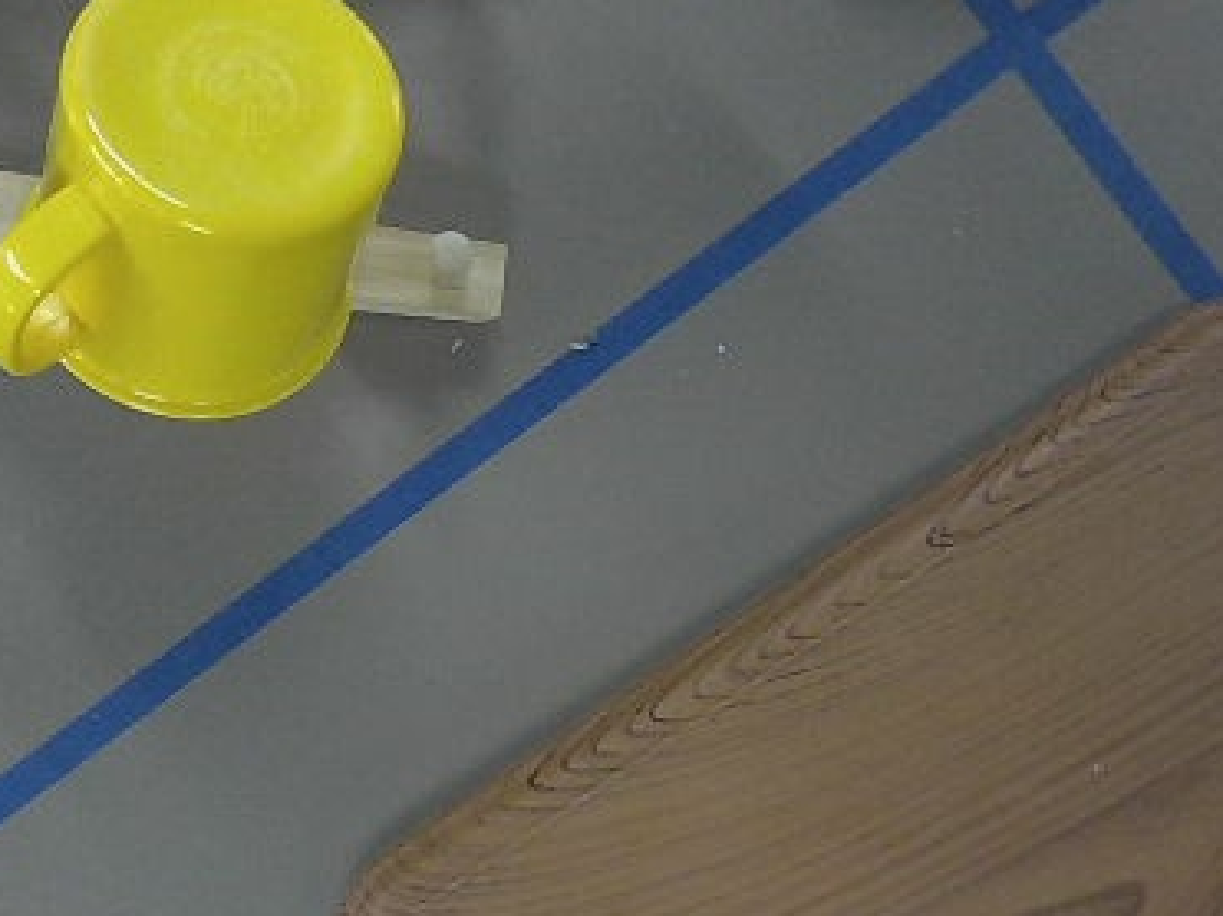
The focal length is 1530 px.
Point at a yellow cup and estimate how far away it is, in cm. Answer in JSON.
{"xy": [176, 258], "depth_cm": 28.4}
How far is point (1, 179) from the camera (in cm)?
34.2
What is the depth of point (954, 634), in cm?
37.4
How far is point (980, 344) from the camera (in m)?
0.388
